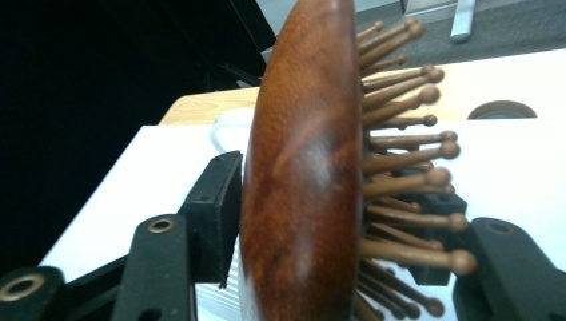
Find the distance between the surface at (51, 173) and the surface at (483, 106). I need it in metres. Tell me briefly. Measured point to point, the surface at (51, 173) and the surface at (483, 106) are 1.25 metres apart.
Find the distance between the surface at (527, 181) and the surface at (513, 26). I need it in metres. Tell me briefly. Measured point to point, the surface at (527, 181) and the surface at (513, 26) are 1.20 metres apart.
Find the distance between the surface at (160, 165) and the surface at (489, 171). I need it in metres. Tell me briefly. Measured point to point, the surface at (160, 165) and the surface at (489, 171) are 0.41 metres apart.
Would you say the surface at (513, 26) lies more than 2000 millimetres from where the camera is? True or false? False.
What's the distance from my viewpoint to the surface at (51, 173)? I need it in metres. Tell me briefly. Along the camera's viewing axis, the surface at (51, 173) is 1.01 metres out.
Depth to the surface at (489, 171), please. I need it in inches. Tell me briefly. The depth of the surface at (489, 171) is 8 inches.
